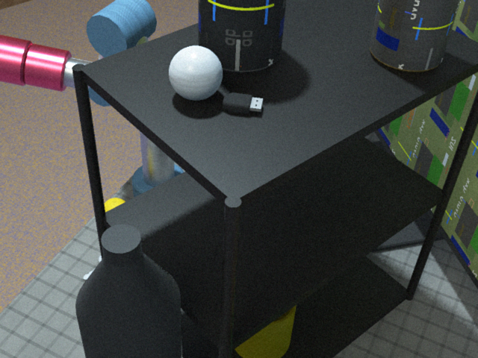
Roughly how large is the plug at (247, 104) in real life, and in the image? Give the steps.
Actual size ≈ 3.0 cm
Endpoints: (223, 101), (261, 106)
Size in the image = sqrt((261 - 223)^2 + (106 - 101)^2) = 38 px
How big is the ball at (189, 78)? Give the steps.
Actual size ≈ 4.1 cm
Endpoints: (176, 92), (214, 54)
Size in the image = sqrt((214 - 176)^2 + (92 - 54)^2) = 54 px
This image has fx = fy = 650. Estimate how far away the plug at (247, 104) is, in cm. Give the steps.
Depth = focal length * actual size / size in the image = 650 * 3.0 / 38 = 51.3 cm
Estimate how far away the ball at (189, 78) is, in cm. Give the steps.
Depth = focal length * actual size / size in the image = 650 * 4.1 / 54 = 49.4 cm
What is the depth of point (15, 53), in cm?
100.0
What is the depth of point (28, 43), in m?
1.02
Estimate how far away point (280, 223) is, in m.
0.68
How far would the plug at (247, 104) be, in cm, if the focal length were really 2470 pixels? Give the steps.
Depth = focal length * actual size / size in the image = 2470 * 3.0 / 38 = 195.0 cm
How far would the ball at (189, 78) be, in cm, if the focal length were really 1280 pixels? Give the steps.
Depth = focal length * actual size / size in the image = 1280 * 4.1 / 54 = 97.2 cm
